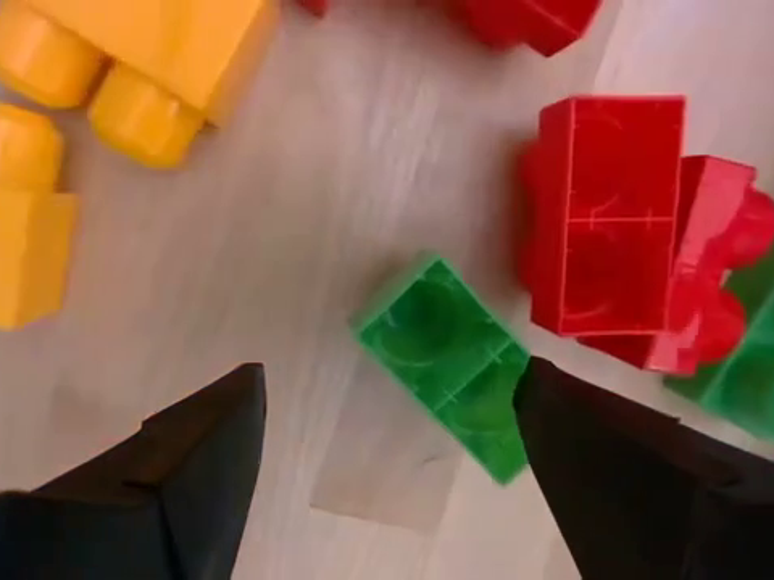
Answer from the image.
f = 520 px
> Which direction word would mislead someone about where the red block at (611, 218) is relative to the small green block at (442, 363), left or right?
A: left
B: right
A
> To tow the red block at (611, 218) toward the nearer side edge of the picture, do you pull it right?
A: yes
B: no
A
